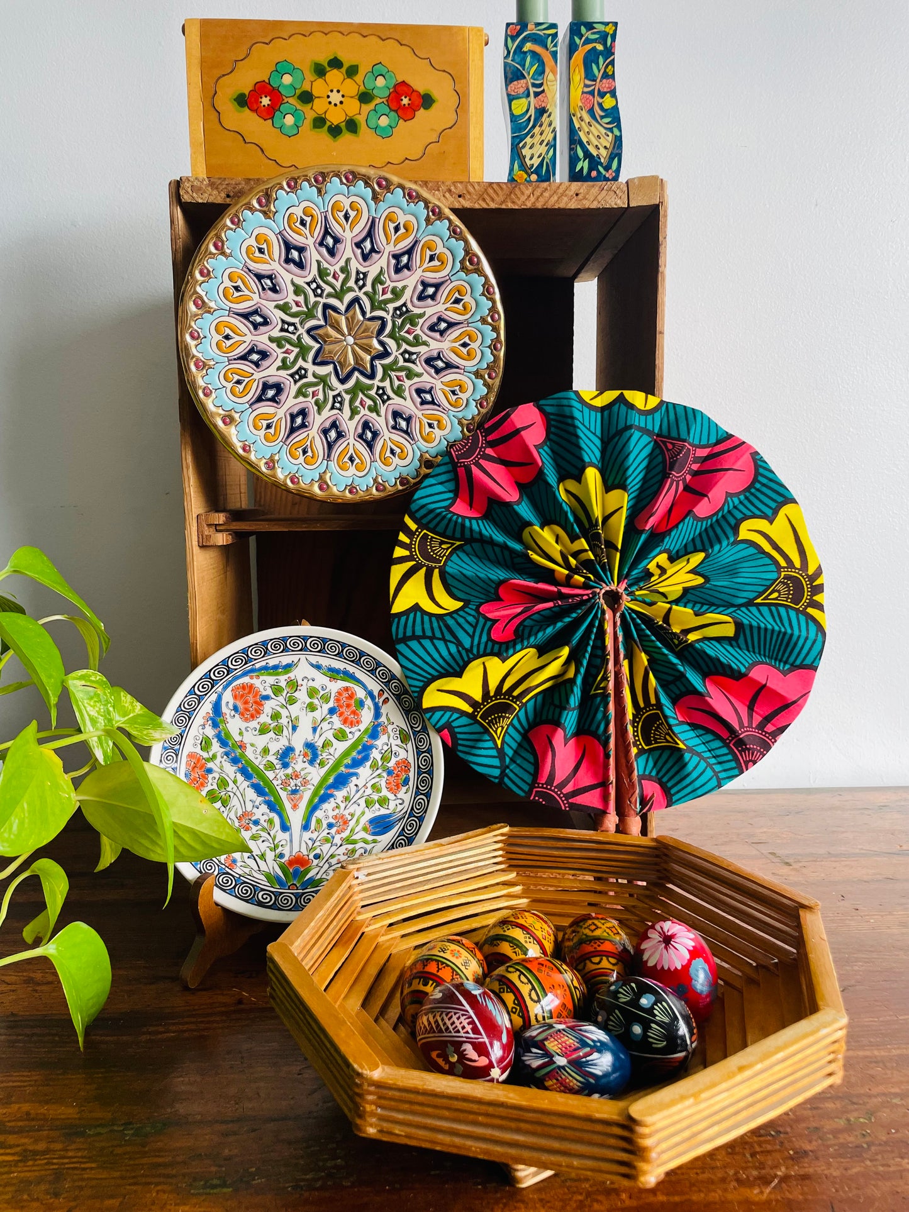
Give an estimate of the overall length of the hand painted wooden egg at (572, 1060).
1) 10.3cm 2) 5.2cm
2
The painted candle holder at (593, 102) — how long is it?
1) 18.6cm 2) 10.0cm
2
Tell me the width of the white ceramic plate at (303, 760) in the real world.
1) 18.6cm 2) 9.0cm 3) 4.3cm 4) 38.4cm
1
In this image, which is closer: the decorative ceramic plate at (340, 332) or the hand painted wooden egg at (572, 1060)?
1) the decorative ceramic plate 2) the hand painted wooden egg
2
